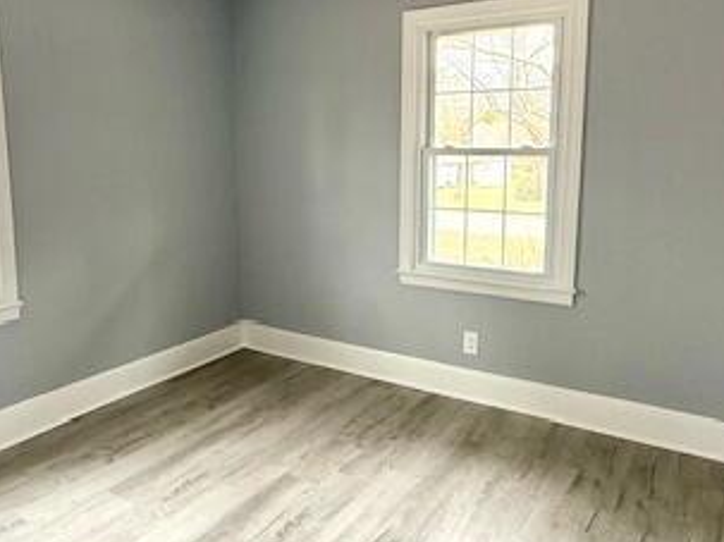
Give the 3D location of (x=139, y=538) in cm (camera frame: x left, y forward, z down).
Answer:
(82, 220, 97)

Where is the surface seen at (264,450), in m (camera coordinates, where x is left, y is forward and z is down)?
(0.47, 2.82, 0.83)

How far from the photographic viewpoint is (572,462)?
9.08ft

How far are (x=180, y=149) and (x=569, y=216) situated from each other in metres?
2.29

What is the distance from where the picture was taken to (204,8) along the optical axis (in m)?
3.53

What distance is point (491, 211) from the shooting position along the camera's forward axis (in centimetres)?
317

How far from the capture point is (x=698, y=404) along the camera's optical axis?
2.79m

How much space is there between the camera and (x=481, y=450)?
286cm

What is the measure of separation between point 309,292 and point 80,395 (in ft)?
4.81

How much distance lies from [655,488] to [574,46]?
1992 millimetres

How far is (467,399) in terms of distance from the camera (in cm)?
337

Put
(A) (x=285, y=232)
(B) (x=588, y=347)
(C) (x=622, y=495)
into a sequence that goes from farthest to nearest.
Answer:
1. (A) (x=285, y=232)
2. (B) (x=588, y=347)
3. (C) (x=622, y=495)

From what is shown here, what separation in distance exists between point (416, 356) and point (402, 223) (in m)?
0.80

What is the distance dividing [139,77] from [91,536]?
7.61 feet

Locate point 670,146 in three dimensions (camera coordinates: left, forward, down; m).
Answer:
(-1.38, 2.64, -0.57)

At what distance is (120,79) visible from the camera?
309cm

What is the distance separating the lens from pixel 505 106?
120 inches

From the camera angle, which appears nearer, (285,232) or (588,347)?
(588,347)

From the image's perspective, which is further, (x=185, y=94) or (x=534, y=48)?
(x=185, y=94)

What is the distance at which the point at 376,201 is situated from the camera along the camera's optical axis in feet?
11.4

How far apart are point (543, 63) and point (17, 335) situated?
2932 millimetres

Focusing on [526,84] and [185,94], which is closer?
[526,84]

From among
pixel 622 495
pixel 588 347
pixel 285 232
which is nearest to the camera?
pixel 622 495
